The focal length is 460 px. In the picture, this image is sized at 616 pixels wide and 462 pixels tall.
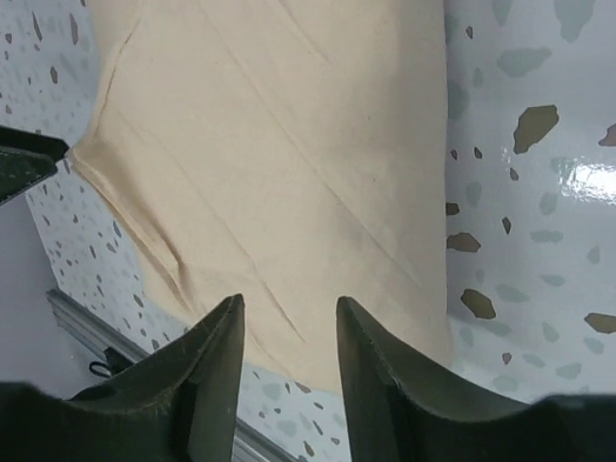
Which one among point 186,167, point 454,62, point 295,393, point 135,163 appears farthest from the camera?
point 295,393

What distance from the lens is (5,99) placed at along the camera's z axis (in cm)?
57.6

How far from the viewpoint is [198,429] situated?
7.3 cm

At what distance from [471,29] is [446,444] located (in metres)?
0.20

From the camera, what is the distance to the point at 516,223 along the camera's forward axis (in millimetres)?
229

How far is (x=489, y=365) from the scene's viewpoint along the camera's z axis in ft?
0.89

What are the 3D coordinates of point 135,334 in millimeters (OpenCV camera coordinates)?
(-236, 142, 620)

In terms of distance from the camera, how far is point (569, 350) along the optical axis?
9.35 inches

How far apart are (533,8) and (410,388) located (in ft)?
0.59

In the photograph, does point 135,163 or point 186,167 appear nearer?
point 186,167

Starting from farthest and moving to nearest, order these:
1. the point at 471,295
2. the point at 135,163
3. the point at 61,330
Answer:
the point at 61,330
the point at 135,163
the point at 471,295

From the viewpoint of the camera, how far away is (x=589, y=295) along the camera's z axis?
0.723 feet

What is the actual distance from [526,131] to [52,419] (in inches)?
8.62

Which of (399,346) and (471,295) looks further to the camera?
(471,295)

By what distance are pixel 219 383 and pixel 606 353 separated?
211 millimetres

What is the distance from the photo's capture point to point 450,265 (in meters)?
0.26

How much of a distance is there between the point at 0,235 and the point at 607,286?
804mm

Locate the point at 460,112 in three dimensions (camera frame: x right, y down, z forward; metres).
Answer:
(0.073, -0.057, 0.225)

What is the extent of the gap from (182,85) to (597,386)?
0.909 feet

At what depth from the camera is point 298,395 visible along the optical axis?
42.0 cm

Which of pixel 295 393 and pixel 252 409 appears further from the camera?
pixel 252 409

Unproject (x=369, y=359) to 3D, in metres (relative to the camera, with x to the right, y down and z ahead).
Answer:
(0.012, 0.026, 0.092)

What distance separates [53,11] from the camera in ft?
1.38
